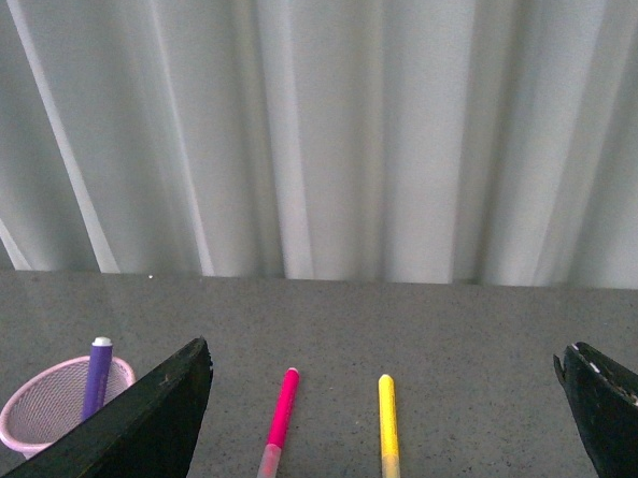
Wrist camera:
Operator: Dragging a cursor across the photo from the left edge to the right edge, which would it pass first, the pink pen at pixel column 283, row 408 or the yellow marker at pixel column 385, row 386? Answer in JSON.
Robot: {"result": "the pink pen"}
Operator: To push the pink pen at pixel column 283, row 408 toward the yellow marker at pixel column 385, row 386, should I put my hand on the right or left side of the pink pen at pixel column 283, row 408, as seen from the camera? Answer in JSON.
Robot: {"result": "left"}
